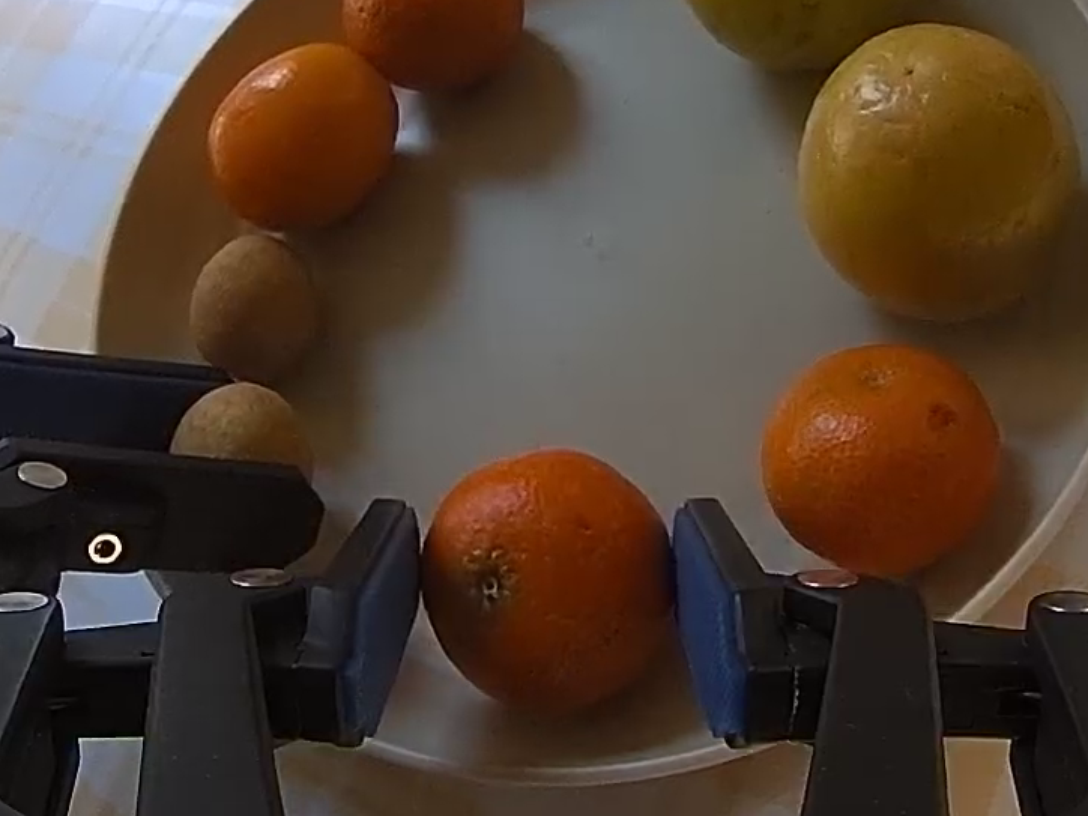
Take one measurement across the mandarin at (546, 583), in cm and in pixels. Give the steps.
True size ~ 3.5 cm
Endpoints: (535, 451), (559, 717)
Size in the image = sqrt((559 - 535)**2 + (717 - 451)**2) = 267 px
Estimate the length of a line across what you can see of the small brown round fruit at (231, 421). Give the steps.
True size ~ 2.1 cm
Endpoints: (183, 415), (304, 431)
Size in the image = sqrt((304 - 183)**2 + (431 - 415)**2) = 122 px
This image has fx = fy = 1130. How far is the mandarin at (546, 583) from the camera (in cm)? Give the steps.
Distance = focal length * true size / size in the image = 1130 * 3.5 / 267 = 14.8 cm
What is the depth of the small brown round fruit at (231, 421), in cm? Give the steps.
Distance = focal length * true size / size in the image = 1130 * 2.1 / 122 = 19.5 cm
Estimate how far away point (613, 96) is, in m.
0.23
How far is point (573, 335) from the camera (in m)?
0.21
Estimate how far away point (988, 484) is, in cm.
14.9
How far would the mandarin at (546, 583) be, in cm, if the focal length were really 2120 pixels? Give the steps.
Distance = focal length * true size / size in the image = 2120 * 3.5 / 267 = 27.8 cm
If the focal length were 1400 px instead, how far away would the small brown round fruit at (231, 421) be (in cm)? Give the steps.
Distance = focal length * true size / size in the image = 1400 * 2.1 / 122 = 24.1 cm
